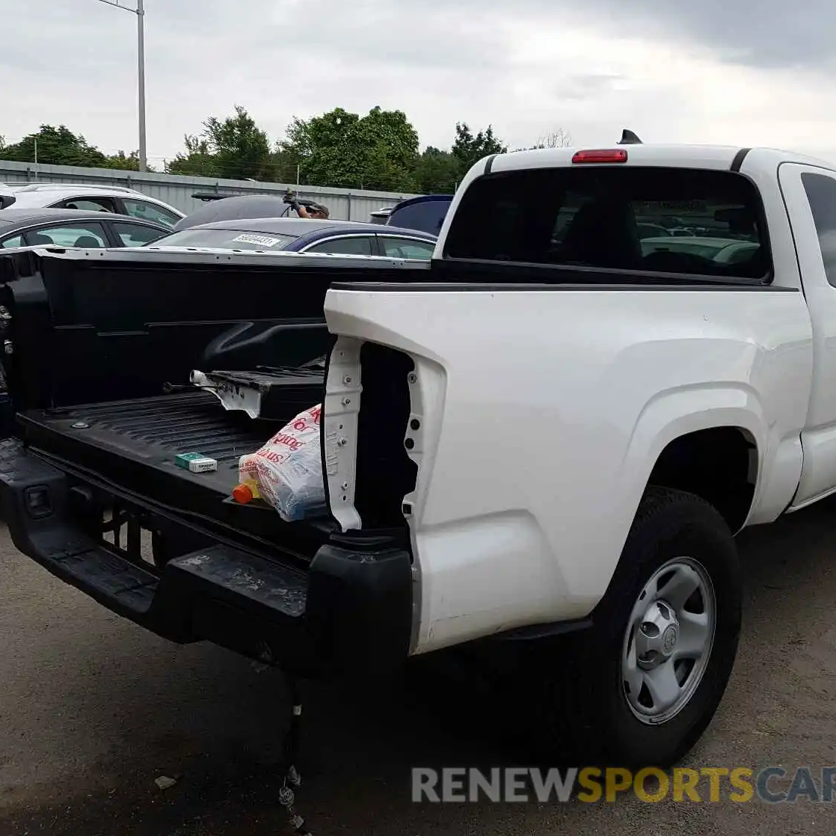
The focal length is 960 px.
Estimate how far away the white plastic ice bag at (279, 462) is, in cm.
243.0
